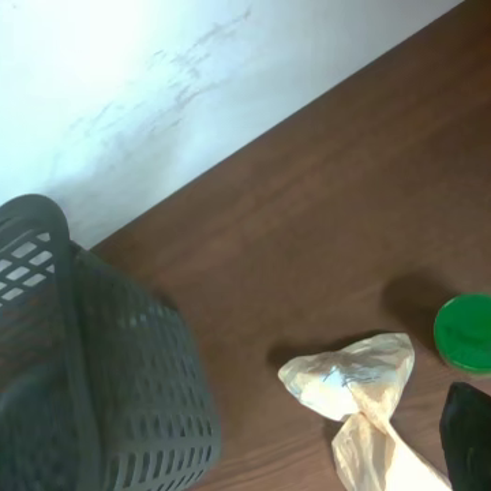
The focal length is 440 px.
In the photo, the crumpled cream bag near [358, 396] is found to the right of the gripper.
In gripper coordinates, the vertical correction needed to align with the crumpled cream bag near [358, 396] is 23cm down.
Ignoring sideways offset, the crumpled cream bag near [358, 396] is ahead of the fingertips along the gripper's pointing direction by 24cm.
